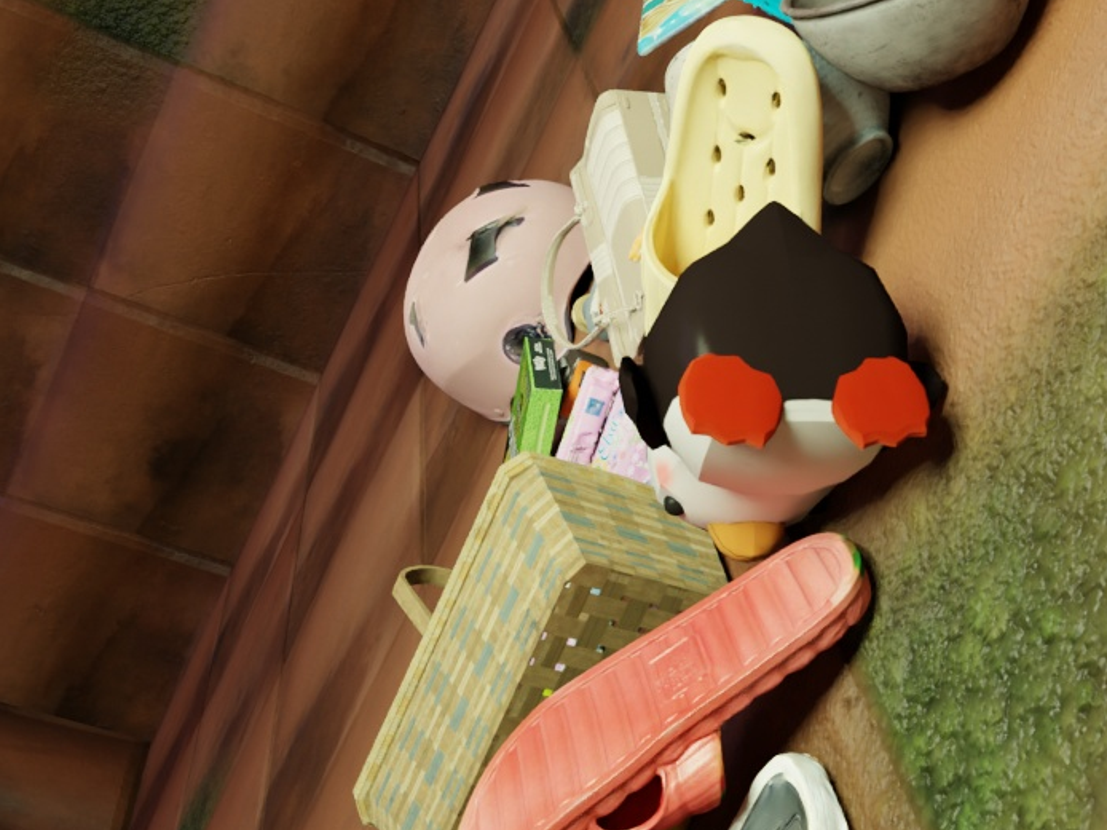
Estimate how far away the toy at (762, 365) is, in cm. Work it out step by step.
Edges: (653, 483), (892, 301)
Actual size ≈ 15.7 cm
Size in pixels = √((892 − 653)² + (483 − 301)²) = 300 px
Focal length ≈ 1460 px
Distance from the camera = focal length × actual size ÷ size in pixels = 1460 × 15.7 ÷ 300 = 76.4 cm
